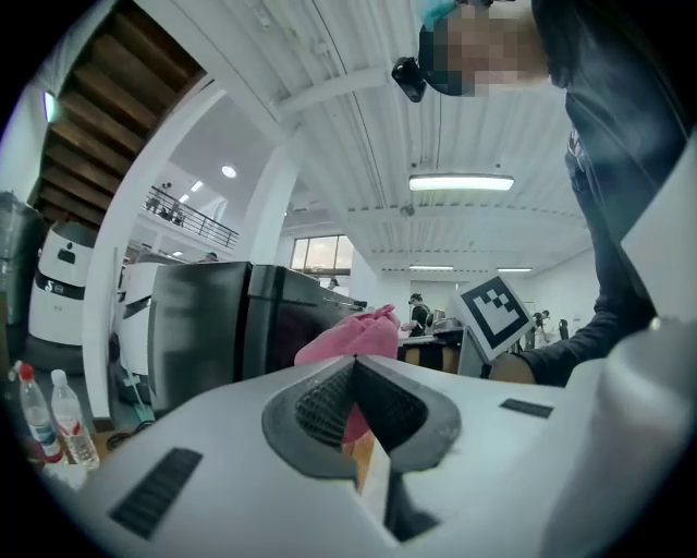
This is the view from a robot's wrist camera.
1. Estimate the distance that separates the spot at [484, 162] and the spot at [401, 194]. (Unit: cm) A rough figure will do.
About 120 cm.
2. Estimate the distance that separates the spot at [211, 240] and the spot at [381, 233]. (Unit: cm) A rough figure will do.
About 614 cm.
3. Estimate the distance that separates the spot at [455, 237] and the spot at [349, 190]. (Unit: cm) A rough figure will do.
About 250 cm.
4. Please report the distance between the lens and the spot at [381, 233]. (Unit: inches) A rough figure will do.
About 139 in.
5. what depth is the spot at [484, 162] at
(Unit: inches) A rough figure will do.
About 55 in.
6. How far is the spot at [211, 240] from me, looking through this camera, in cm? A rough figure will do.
About 505 cm.
